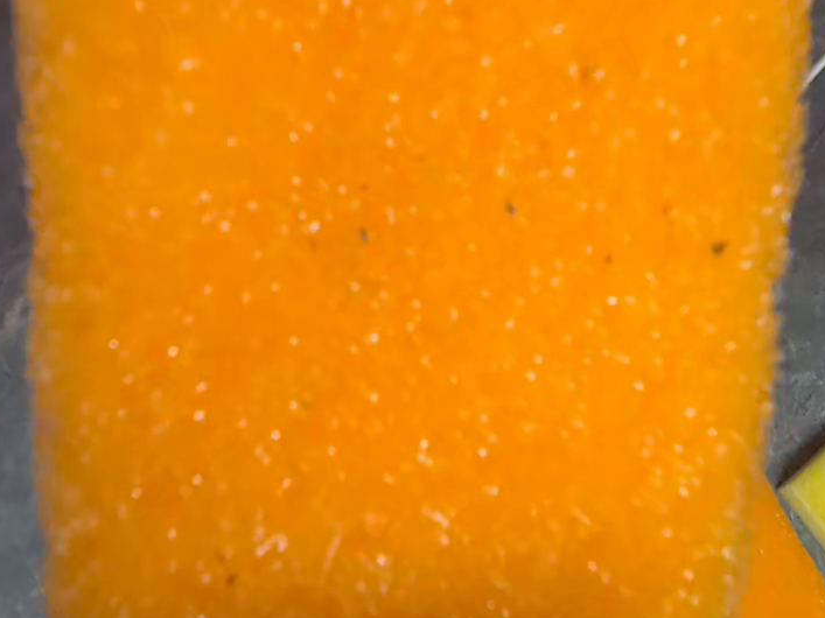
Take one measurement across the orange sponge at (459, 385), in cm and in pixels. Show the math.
Actual span ≈ 6.5 cm
Edges: (30, 345), (767, 414)
Span in the image = √((767 − 30)² + (414 − 345)²) = 740 px
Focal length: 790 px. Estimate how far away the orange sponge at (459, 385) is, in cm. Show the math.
Distance = focal length × actual span / span in the image = 790 × 6.5 / 740 = 6.9 cm
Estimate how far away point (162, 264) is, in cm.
6.5
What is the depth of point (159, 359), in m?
0.066
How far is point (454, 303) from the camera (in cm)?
6.7
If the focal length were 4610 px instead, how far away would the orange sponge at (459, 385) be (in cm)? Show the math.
Distance = focal length × actual span / span in the image = 4610 × 6.5 / 740 = 40.5 cm
